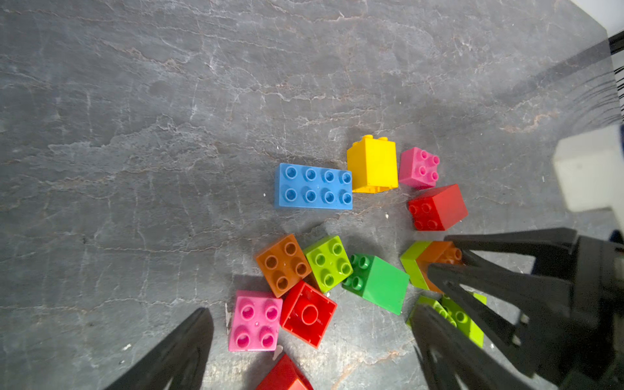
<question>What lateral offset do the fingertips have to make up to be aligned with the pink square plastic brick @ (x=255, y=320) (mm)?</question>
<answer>37 mm left</answer>
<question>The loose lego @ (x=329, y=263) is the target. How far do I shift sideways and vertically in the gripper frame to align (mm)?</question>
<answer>15 mm right, 33 mm down</answer>
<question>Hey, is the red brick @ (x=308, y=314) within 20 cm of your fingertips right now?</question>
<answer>yes</answer>
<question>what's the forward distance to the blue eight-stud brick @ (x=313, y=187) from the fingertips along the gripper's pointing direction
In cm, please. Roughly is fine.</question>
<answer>10 cm</answer>
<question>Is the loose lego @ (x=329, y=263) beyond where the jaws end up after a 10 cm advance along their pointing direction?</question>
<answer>no</answer>
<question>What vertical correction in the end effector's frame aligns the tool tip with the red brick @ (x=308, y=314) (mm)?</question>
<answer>57 mm down</answer>
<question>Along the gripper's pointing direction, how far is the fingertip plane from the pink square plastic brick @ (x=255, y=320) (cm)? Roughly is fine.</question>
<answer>3 cm</answer>
